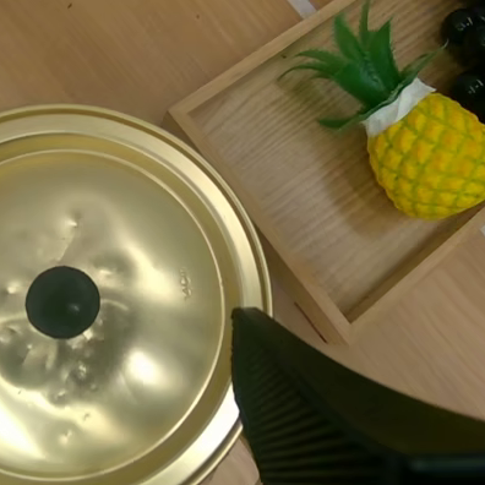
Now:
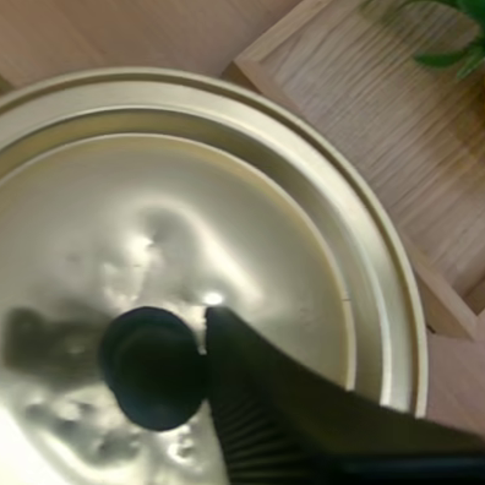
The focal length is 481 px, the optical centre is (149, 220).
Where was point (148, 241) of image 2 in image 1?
[74, 224]
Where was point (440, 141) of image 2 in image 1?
[335, 186]
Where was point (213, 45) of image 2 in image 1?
[160, 99]
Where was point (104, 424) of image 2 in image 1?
[25, 345]
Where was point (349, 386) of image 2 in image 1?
[210, 342]
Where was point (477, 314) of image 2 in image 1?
[350, 322]
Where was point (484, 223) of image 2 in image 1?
[368, 253]
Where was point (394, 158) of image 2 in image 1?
[296, 196]
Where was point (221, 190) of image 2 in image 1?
[128, 192]
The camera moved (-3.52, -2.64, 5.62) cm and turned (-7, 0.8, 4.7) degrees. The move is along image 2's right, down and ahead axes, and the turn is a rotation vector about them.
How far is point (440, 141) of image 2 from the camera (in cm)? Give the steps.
In image 1: (335, 186)
Lens distortion: small
Without the rotation = (335, 186) rotated by (7, -0.8, -4.7) degrees = (325, 111)
Shift in x = 325 - 440 = -115 px
Pixels from centre = 325 - 149 = 176 px
Depth = (focal length * move right - pixels from centre * move ahead) / shift = (481 * (-3.52) - 176 * 5.62) / (-115) = (-1693.12 - 989.12) / (-115) = -2682.24 / (-115) = 23.3 cm
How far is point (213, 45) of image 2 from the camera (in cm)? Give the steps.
In image 1: (160, 99)
Lens distortion: small
Without the rotation = (160, 99) rotated by (7, -0.8, -4.7) degrees = (141, 34)
Shift in x = 141 - 213 = -72 px
Pixels from centre = 141 - 149 = -8 px
Depth = (focal length * move right - pixels from centre * move ahead) / shift = (481 * (-3.52) - (-8) * 5.62) / (-72) = (-1693.12 - (-44.96)) / (-72) = -1648.16 / (-72) = 22.9 cm
